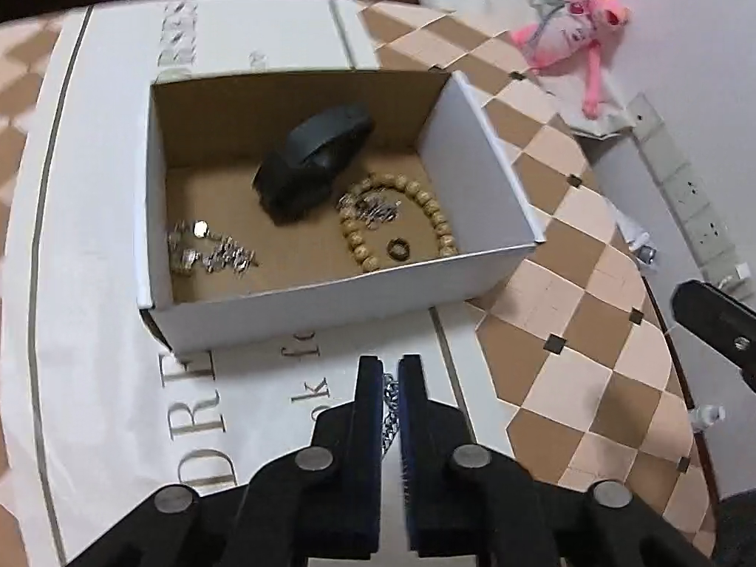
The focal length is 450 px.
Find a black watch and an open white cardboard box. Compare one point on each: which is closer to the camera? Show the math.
Black watch: pixel (314, 161), depth ≈ 23.2 cm
Open white cardboard box: pixel (321, 309), depth ≈ 20.0 cm
Depths: 20.0 < 23.2
Answer: open white cardboard box
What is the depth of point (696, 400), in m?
0.714
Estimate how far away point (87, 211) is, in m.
0.224
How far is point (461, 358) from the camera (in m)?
0.248
